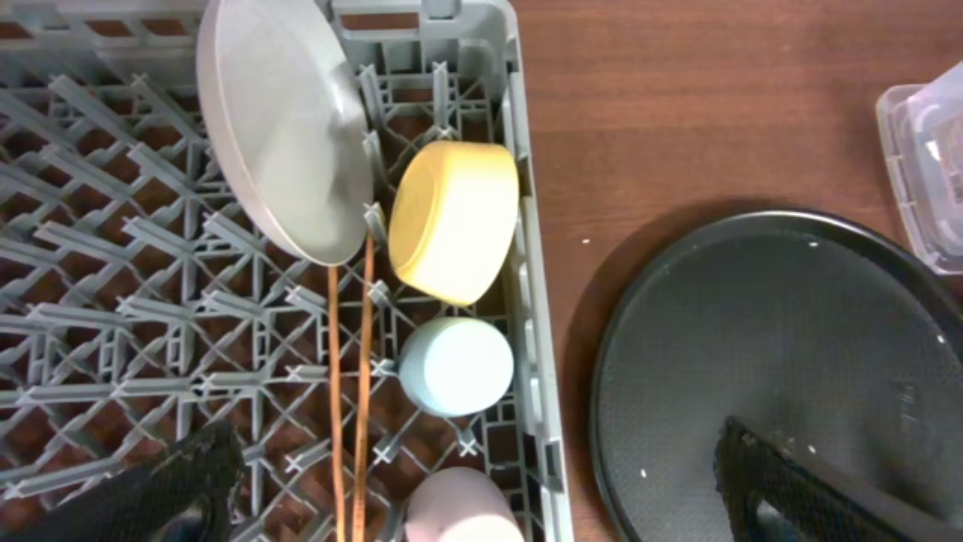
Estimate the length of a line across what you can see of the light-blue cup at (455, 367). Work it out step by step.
Actual span ≈ 6.1 cm
Edges: (455, 316), (455, 416)
Span in the image = 416 - 316 = 100 px
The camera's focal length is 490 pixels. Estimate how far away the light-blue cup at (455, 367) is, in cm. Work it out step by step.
Depth = focal length × actual span / span in the image = 490 × 6.1 / 100 = 29.9 cm
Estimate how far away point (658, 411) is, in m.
0.405
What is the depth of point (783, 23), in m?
0.500
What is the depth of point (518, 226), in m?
0.344
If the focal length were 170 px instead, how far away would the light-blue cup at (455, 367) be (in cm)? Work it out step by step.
Depth = focal length × actual span / span in the image = 170 × 6.1 / 100 = 10.4 cm
